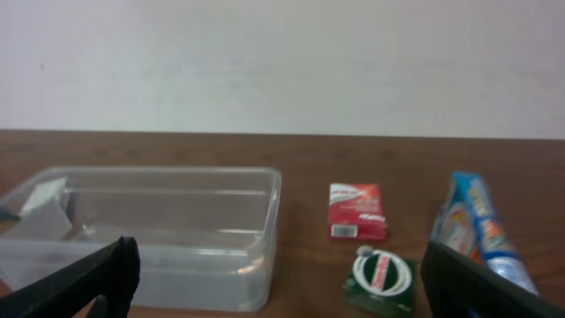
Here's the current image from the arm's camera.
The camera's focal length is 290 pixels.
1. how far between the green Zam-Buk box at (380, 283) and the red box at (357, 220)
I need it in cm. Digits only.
8.2
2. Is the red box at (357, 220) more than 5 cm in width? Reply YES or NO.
YES
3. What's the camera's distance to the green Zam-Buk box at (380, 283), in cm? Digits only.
28.1
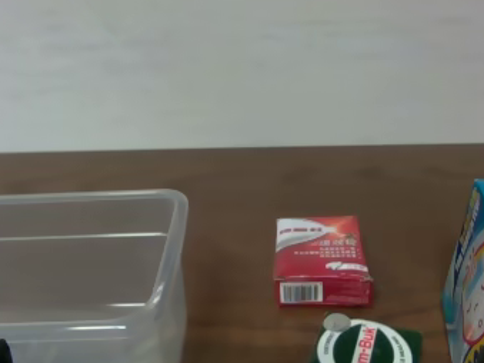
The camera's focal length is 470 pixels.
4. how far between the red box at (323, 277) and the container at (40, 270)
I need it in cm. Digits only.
21.3
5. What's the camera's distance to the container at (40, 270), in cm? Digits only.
35.3
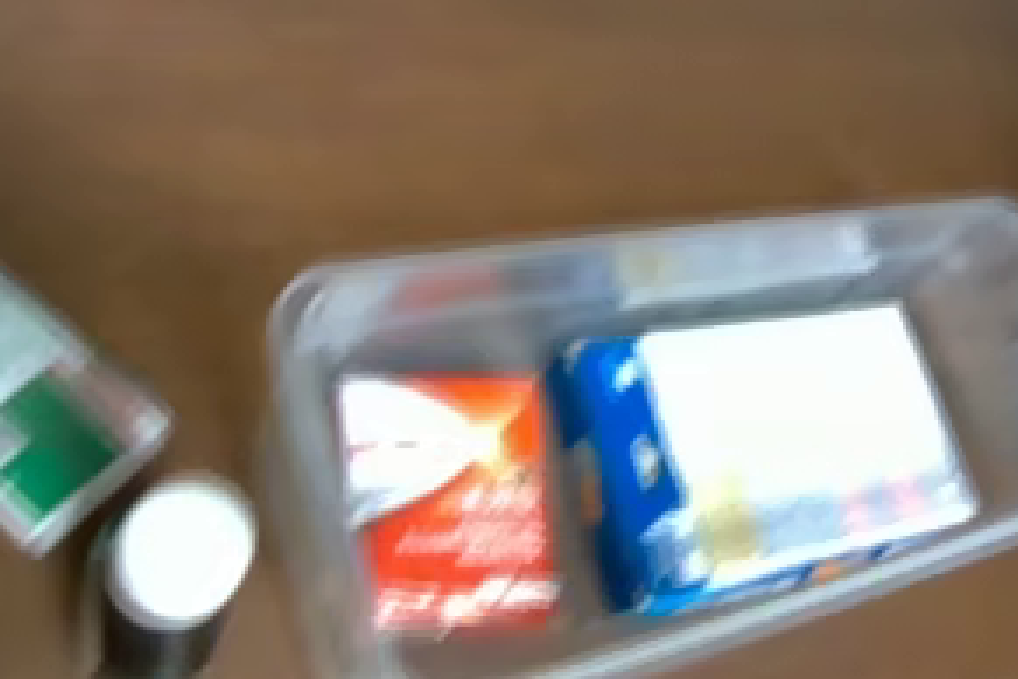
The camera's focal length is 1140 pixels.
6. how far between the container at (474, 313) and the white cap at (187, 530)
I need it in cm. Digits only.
14.1
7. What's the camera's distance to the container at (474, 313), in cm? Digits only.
37.9
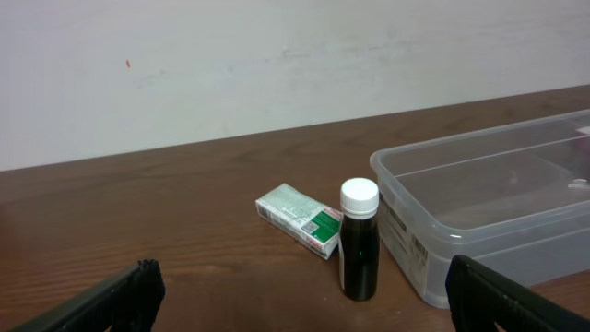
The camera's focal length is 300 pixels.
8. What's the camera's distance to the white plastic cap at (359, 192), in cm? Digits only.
22.8
